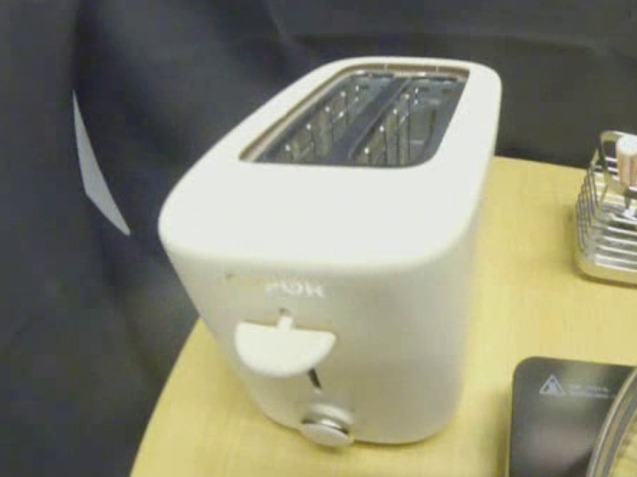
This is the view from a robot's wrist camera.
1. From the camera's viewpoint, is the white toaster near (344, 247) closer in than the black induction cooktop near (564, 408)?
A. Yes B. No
A
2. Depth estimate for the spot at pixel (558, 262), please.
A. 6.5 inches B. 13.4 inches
B
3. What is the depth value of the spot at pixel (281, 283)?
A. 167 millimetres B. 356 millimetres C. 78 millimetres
A
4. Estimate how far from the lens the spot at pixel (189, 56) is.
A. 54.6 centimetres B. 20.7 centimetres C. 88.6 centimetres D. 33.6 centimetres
A
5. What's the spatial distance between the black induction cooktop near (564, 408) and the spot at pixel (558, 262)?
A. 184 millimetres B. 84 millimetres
A
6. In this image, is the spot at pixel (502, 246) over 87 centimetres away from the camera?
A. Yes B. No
B
